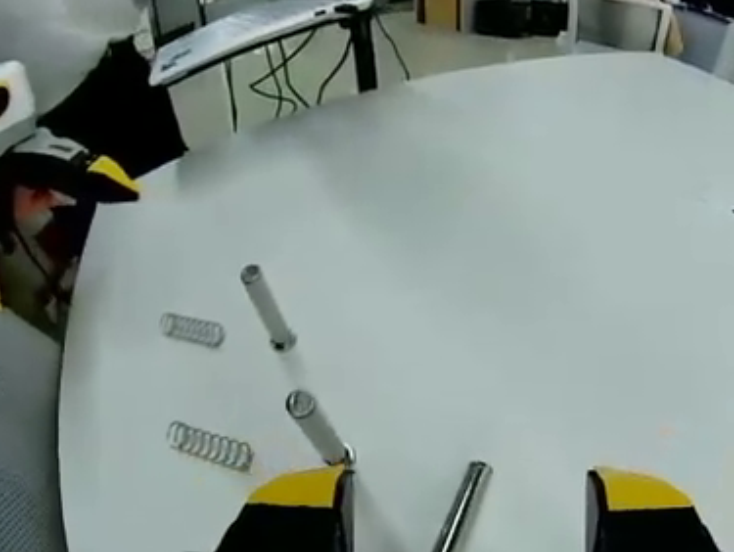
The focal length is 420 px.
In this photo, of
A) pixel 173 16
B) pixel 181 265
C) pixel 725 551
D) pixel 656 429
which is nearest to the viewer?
pixel 725 551

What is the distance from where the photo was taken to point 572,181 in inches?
13.24

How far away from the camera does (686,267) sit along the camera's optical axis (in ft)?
0.773

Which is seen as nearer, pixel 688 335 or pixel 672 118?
pixel 688 335

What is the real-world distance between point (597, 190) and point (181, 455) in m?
0.377

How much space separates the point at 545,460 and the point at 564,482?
0.015 metres

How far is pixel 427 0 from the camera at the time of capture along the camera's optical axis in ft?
14.908

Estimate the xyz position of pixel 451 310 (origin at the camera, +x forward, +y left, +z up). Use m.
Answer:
(0.249, -0.051, -0.021)

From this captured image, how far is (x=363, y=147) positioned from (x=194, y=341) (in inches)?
10.86

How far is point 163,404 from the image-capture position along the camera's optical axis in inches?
9.21

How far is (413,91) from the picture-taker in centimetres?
57.0

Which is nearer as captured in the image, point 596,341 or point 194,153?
point 596,341

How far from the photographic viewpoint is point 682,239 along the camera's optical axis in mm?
258

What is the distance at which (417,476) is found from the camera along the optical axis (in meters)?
0.177

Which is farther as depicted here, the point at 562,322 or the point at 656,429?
the point at 562,322

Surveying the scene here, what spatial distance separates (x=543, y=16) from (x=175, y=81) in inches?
216.51

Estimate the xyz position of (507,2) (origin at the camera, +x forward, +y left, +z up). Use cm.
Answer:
(412.6, -154.0, 343.7)

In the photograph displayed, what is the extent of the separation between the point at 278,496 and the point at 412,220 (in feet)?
0.846

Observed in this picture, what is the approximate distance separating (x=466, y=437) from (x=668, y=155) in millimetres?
393

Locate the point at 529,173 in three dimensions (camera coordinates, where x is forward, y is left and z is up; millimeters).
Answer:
(355, -147, 98)

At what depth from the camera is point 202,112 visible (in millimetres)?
3150

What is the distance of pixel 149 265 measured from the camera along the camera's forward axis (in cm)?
35.0

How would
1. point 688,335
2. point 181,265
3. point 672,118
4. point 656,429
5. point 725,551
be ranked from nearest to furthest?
point 725,551 → point 656,429 → point 688,335 → point 181,265 → point 672,118
